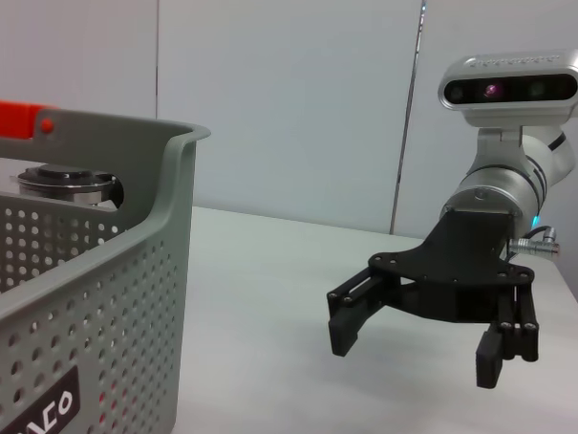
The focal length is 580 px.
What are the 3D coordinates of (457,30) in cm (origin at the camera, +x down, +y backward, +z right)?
(-24.8, -78.2, 22.3)

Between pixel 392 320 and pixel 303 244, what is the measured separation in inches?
9.18

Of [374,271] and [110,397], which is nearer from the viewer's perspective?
[110,397]

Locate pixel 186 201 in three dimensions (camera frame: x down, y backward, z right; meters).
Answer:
(-0.009, -0.316, -0.056)

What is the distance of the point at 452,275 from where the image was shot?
33.3 cm

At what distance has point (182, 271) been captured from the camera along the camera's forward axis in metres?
0.328

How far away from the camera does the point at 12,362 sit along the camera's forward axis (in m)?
0.188

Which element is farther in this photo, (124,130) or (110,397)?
(124,130)

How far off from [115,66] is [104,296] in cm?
72.7

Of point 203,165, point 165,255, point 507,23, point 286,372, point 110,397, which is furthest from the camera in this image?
point 203,165

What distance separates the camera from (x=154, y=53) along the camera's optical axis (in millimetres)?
869

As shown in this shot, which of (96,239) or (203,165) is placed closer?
(96,239)

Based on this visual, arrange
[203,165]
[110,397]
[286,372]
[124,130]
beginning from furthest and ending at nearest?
[203,165], [286,372], [124,130], [110,397]

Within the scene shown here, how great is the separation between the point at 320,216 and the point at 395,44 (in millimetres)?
268

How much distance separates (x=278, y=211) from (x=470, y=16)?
38.2 centimetres

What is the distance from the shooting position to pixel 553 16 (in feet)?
2.469

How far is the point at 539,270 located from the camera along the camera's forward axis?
2.471 feet

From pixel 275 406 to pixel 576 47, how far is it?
0.621 metres

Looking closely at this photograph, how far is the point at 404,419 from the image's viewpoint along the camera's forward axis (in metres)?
0.406

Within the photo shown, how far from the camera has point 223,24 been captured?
84.3 cm

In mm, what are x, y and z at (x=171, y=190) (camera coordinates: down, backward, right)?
(-13, -282, -57)

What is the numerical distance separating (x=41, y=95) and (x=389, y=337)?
702mm

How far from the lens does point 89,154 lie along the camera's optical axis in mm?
372
